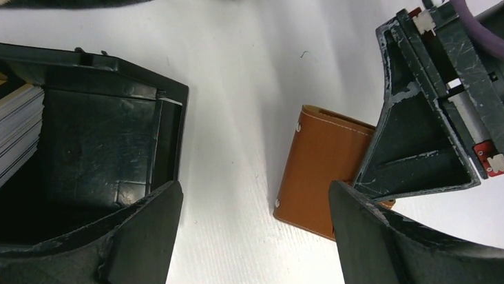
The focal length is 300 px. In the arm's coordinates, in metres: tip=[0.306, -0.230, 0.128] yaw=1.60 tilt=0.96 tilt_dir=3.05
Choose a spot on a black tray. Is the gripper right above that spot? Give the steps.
Black tray: pixel (114, 149)
Where the gripper would land: (234, 179)
Error right in the image ≈ -0.100 m
Error up in the image ≈ 0.026 m
Image right, in the arm's axes = (cos(yaw), sin(yaw)) = (cos(1.60), sin(1.60)) = (-0.029, 1.000)
Image up, in the arm's axes = (-sin(yaw), cos(yaw)) = (-1.000, -0.029)
Move = error right × image right + error up × image up = -0.100 × (-0.029, 1.000) + 0.026 × (-1.000, -0.029) = (-0.023, -0.101) m
New position = tip + move = (0.306, -0.230) + (-0.023, -0.101) = (0.283, -0.331) m
Distance to move = √((-0.023)² + (-0.101)²) = 0.104 m
Lined up (within 0.02 m)? 0.104 ≥ 0.02, so no
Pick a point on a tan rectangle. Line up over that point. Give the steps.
Tan rectangle: pixel (320, 169)
Where the gripper would land: (234, 179)
Error right in the image ≈ 0.058 m
Error up in the image ≈ 0.007 m
Image right, in the arm's axes = (cos(yaw), sin(yaw)) = (cos(1.60), sin(1.60)) = (-0.029, 1.000)
Image up, in the arm's axes = (-sin(yaw), cos(yaw)) = (-1.000, -0.029)
Move = error right × image right + error up × image up = 0.058 × (-0.029, 1.000) + 0.007 × (-1.000, -0.029) = (-0.009, 0.058) m
New position = tip + move = (0.306, -0.230) + (-0.009, 0.058) = (0.297, -0.172) m
Distance to move = √((-0.009)² + 0.058²) = 0.059 m
Lined up already (within 0.02 m)? 0.059 ≥ 0.02, so no
